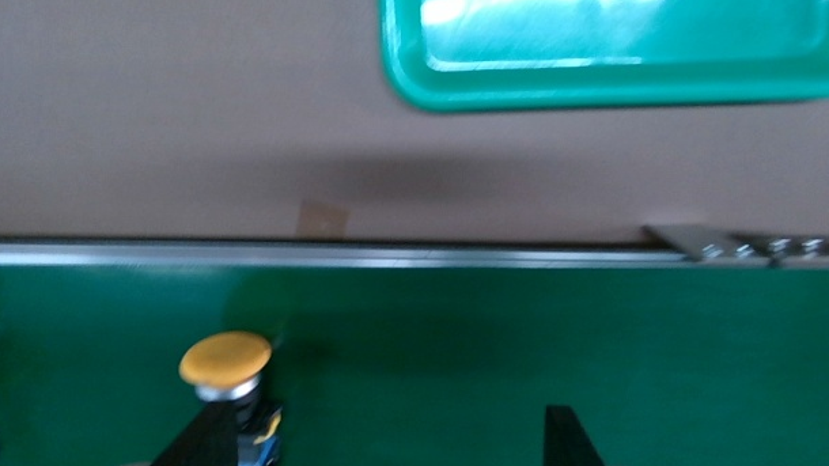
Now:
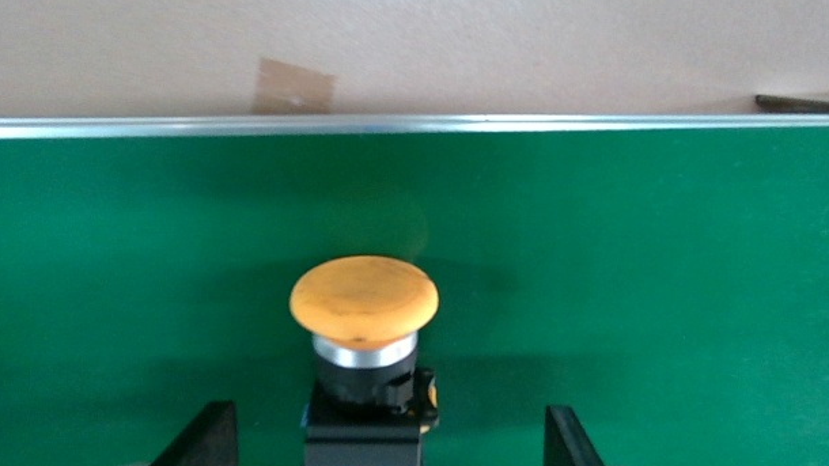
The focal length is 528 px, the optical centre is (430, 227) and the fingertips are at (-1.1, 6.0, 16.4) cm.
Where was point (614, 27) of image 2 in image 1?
[542, 183]
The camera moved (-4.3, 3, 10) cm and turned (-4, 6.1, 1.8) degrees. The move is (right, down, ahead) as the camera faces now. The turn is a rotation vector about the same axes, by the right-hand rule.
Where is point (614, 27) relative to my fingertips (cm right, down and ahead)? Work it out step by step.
In image 1: (542, 183)
Lens distortion: small
With the camera's turn undone = (542, 183) rotated by (4, -6.1, -1.8) degrees = (483, 144)
Disparity in x = 483 - 614 = -131 px
Pixels from centre = 483 - 430 = 53 px
Depth = (focal length · move right - pixels from centre · move ahead) / disparity = (528 · (-4.3) - 53 · 10) / (-131) = (-2270.4 - 530) / (-131) = -2800.4 / (-131) = 21.4 cm
Right of the camera ≈ 7.6 cm
Down from the camera ≈ -8.2 cm
From the fingertips = (right, down, depth) - fingertips = (7.6, -8.2, 21.4) - (-1.1, 6.0, 16.4) = (8.7, -14.2, 5.0) cm
Between the fingers? no
